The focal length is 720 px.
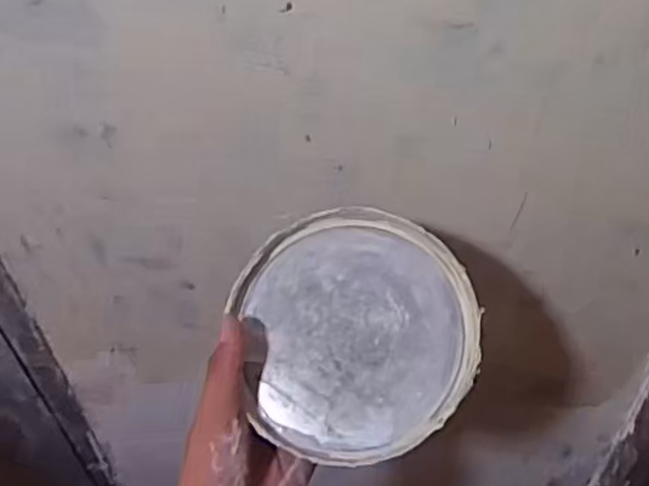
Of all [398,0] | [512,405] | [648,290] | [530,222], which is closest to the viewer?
[398,0]

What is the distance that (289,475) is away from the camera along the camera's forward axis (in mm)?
440

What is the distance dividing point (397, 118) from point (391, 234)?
8.1cm

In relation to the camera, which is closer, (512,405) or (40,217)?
(40,217)

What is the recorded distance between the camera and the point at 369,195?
1.703ft

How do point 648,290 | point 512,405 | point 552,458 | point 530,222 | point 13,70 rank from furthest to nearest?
point 552,458
point 512,405
point 648,290
point 530,222
point 13,70

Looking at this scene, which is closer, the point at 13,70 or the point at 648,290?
the point at 13,70

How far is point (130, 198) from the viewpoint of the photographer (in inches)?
21.50

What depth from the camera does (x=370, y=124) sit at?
19.02 inches

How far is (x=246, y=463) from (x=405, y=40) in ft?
0.871

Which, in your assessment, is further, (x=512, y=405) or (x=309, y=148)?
(x=512, y=405)

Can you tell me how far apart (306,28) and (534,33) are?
138 millimetres

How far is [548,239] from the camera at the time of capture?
553 mm

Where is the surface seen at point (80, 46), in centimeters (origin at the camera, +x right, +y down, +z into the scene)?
(-14.7, -12.1, 45.3)

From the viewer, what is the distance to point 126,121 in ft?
1.615

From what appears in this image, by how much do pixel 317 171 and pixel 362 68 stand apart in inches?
3.55

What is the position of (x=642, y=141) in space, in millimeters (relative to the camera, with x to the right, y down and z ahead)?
(221, -71, 475)

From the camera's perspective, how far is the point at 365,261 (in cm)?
46.1

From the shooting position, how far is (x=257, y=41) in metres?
0.439

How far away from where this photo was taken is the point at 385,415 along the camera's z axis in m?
0.429

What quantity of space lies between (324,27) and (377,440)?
0.248 meters

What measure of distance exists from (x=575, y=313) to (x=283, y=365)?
12.09 inches

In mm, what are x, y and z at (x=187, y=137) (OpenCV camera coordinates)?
(-92, -73, 501)
